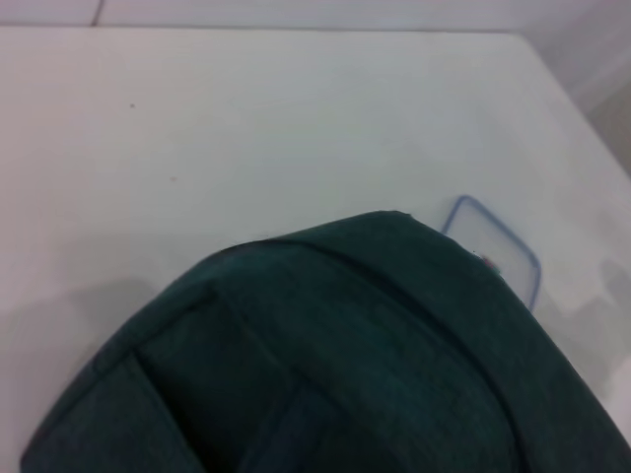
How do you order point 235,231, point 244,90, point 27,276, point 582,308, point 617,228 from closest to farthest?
point 27,276 < point 235,231 < point 244,90 < point 582,308 < point 617,228

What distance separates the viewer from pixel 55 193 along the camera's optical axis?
13.60 inches

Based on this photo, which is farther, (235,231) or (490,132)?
(490,132)

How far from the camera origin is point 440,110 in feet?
2.050

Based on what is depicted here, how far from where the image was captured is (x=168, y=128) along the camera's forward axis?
415 mm

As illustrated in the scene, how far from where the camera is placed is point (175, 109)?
16.81 inches

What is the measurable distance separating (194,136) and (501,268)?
11.77 inches

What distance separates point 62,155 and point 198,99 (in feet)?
0.393

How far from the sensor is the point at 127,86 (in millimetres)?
414

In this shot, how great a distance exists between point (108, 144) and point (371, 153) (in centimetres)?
23.2

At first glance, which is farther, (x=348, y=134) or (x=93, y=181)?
(x=348, y=134)

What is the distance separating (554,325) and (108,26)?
0.445m

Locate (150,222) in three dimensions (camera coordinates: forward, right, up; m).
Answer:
(0.370, -0.098, 0.010)

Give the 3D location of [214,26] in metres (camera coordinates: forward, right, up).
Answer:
(0.490, -0.077, 0.173)

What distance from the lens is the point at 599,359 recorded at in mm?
559

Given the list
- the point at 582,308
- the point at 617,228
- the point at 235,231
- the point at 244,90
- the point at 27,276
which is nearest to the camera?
the point at 27,276

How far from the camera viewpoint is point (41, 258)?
32.3 centimetres

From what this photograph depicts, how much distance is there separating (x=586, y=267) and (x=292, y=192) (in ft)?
1.158

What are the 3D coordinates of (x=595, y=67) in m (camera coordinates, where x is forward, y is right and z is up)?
(1.150, 0.541, 0.326)

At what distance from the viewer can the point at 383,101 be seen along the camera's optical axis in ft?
1.889

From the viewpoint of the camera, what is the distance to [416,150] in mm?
567

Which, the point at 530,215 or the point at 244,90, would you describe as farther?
the point at 530,215

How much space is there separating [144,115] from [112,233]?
0.098 m
